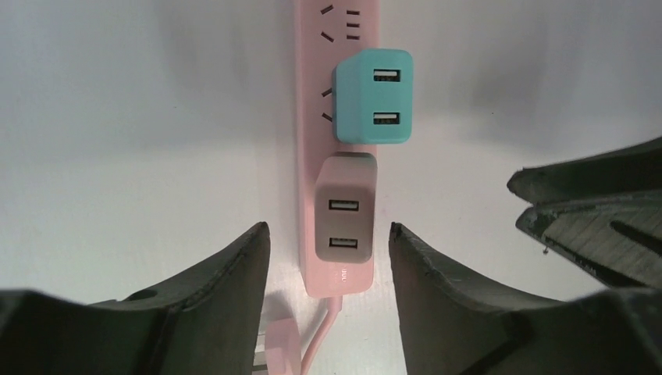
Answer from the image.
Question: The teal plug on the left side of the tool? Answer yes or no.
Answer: no

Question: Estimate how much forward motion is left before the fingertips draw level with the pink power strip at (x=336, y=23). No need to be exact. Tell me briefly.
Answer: 4 inches more.

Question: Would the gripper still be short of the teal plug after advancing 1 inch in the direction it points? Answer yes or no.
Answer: yes

